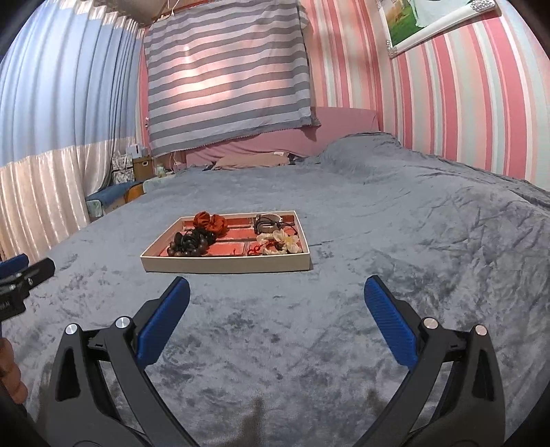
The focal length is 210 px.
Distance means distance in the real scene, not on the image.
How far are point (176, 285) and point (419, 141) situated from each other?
1.75 metres

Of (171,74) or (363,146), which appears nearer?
(363,146)

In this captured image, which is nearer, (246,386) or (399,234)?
(246,386)

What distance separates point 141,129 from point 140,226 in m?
2.13

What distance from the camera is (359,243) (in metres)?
0.44

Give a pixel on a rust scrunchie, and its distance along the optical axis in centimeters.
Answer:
(210, 222), 53.9 centimeters

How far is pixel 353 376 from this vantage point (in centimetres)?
17.2

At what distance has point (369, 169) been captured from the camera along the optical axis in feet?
3.05

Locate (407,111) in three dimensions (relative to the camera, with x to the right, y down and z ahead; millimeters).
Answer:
(1092, -884, 1340)

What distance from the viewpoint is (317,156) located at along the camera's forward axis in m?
1.97

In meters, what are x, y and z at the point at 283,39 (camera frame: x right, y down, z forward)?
(0.081, -1.774, 1.540)

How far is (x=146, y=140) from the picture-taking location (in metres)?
2.08

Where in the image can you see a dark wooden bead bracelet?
[188, 246]

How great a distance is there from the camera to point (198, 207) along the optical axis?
2.567ft

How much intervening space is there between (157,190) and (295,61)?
1680 mm

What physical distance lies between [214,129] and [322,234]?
1.81m

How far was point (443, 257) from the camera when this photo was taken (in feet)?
1.02

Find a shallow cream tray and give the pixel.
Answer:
(227, 265)

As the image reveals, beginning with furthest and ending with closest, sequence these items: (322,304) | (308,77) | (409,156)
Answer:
(308,77)
(409,156)
(322,304)

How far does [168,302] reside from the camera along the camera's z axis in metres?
0.08
